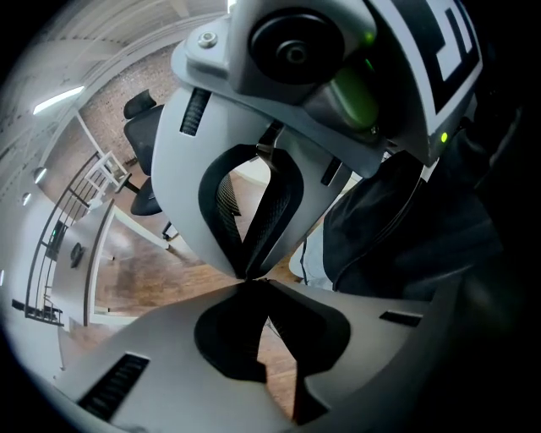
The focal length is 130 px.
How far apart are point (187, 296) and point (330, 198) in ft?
4.219

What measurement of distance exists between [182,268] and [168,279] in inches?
7.22

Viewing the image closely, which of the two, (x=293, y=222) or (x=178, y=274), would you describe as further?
(x=178, y=274)

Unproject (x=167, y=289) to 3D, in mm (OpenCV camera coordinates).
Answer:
(-906, 709, 881)

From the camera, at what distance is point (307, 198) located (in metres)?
0.082

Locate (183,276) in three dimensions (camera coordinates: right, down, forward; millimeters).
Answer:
(-750, 578, 960)

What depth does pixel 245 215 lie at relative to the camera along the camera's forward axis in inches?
50.85

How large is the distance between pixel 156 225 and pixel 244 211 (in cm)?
112.2

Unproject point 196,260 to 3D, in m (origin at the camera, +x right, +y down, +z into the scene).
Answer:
(-0.646, 0.447, 1.040)

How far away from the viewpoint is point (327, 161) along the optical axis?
0.240 feet

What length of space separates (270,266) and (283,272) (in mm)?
932

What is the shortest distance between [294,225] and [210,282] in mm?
1135

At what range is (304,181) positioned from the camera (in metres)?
0.076

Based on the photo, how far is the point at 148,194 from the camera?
84.5 cm

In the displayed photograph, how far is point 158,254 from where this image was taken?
1.077 metres

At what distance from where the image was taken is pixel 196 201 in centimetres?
6.7

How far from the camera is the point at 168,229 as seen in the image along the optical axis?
124.3 centimetres

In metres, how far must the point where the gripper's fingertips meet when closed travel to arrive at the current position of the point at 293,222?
0.051

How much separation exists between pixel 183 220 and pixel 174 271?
134.3 cm

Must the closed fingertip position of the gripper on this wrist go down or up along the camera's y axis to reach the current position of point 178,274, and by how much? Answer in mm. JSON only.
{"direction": "down", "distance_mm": 521}

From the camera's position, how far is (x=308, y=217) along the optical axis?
0.090 metres
